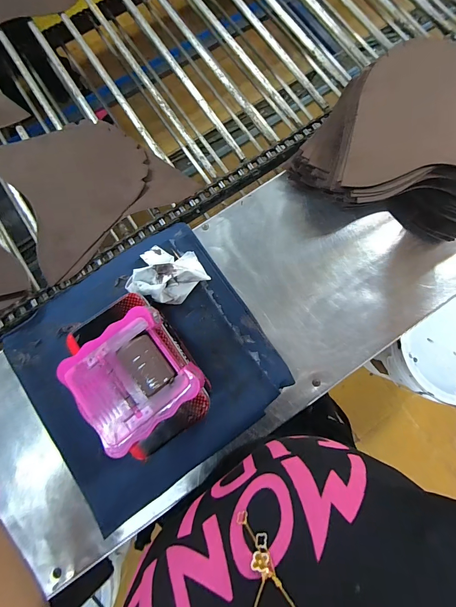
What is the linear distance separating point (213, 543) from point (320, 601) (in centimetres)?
8.6

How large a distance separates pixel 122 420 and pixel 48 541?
0.248 m

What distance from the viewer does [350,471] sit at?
25.9cm

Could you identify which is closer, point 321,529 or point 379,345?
point 321,529

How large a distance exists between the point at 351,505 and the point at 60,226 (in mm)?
496

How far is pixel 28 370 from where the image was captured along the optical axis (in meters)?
0.429

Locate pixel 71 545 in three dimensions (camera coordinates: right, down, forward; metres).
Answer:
(-0.196, 0.294, 0.422)

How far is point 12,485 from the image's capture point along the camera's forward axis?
0.430 metres

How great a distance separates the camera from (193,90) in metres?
0.495

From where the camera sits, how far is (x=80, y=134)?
1.583ft

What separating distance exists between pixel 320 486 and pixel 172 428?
152 mm

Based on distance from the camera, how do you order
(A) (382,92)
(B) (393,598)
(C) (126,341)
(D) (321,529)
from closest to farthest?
(B) (393,598) → (D) (321,529) → (C) (126,341) → (A) (382,92)

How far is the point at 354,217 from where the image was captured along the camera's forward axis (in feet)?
1.512

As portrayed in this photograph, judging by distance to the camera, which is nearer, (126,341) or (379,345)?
(126,341)

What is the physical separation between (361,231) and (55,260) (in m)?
0.468

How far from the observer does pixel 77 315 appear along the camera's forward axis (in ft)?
1.420

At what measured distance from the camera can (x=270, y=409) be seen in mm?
438

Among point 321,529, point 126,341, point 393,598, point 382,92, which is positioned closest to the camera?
point 393,598

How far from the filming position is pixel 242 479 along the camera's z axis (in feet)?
0.944

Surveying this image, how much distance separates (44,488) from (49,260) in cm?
30.7

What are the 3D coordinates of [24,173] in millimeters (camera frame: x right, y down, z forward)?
(-334, -217, 473)

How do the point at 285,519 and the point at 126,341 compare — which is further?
the point at 126,341

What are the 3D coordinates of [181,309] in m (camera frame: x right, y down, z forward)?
(-0.066, 0.004, 0.435)
